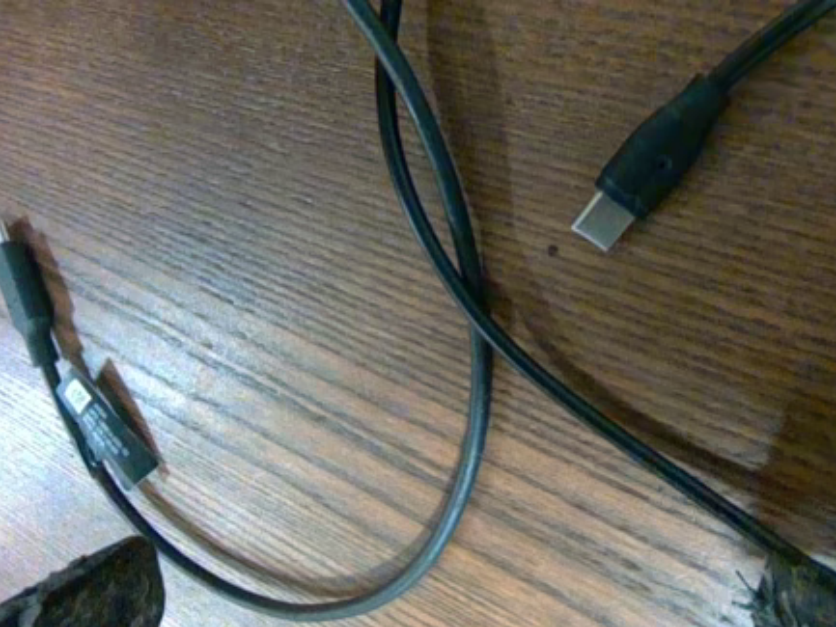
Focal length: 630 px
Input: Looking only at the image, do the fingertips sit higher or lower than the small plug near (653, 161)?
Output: Lower
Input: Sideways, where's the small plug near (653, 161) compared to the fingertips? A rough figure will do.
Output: Right by 0.03 m
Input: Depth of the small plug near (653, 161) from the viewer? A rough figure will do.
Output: 0.09 m
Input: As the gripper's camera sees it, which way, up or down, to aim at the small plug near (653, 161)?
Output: Up
